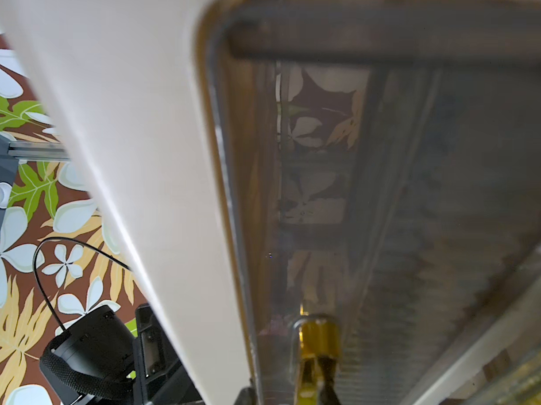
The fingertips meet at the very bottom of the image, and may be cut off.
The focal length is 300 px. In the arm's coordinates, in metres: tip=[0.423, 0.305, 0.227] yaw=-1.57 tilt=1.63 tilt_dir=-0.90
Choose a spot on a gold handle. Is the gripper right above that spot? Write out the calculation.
Gold handle: pixel (313, 358)
Where the gripper would land: (297, 403)
Offset right in the image ~ 0.012 m
Offset up in the image ~ -0.015 m, ignoring height (the point only appears above the landing spot because of the viewpoint)
Image right, in the arm's axes = (cos(yaw), sin(yaw)) = (cos(-1.57), sin(-1.57)) = (0.001, -1.000)
Image up, in the arm's axes = (-sin(yaw), cos(yaw)) = (1.000, 0.001)
Move = offset right * image right + offset up * image up = 0.012 * (0.001, -1.000) + (-0.015) * (1.000, 0.001) = (-0.015, -0.012) m
Goal = tip + move = (0.423, 0.305) + (-0.015, -0.012) = (0.408, 0.293) m
Length of the move = sqrt((-0.015)**2 + (-0.012)**2) = 0.019 m
Lined up (within 0.02 m)? 0.019 < 0.02, so yes
